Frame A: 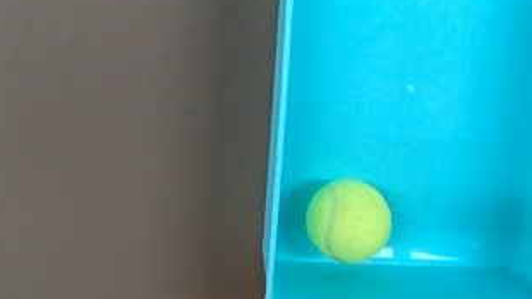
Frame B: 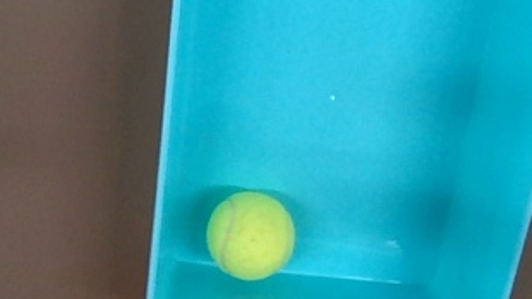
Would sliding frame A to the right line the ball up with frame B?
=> no
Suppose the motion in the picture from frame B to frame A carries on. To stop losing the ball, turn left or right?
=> right
